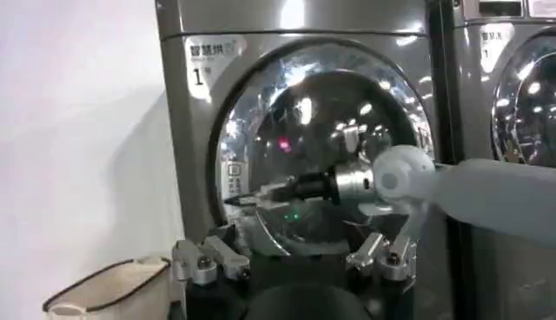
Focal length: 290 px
Depth of the spot at pixel 23,119 from the viewer (cm)? Format: JSON
=> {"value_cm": 111.6}
Can you see the door? Format: JSON
=> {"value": true}
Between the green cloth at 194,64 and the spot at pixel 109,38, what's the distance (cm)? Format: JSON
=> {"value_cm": null}
